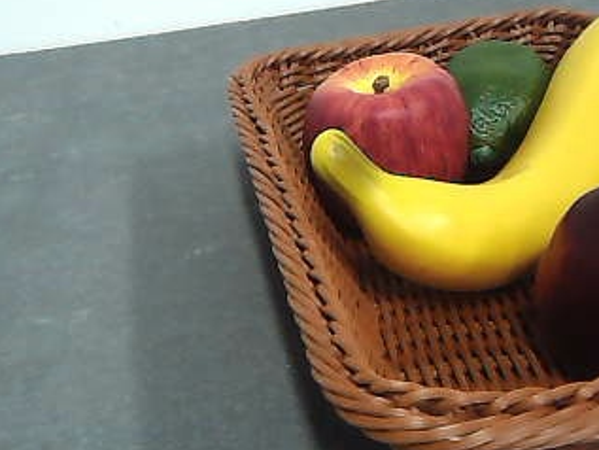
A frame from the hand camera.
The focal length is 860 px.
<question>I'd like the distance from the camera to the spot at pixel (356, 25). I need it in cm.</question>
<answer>around 68.4 centimeters</answer>
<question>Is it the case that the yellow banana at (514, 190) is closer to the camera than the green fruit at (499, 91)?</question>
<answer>yes</answer>
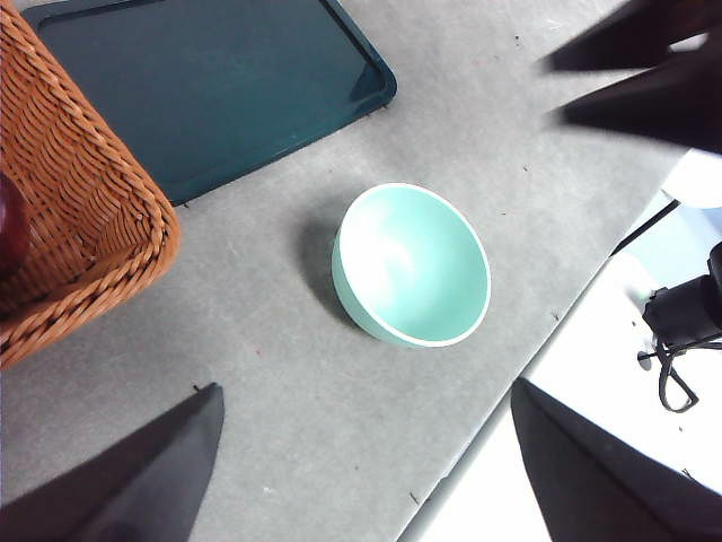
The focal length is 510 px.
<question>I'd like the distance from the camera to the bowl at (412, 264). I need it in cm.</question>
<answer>around 41.6 centimeters</answer>
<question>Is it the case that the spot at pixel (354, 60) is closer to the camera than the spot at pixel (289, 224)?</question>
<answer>no</answer>
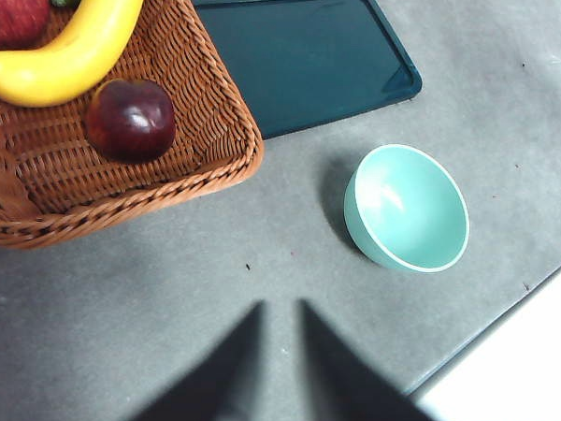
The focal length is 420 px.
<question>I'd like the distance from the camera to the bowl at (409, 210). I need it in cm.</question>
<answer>around 43.8 centimeters</answer>
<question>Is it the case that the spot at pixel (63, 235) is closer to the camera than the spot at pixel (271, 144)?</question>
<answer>yes</answer>
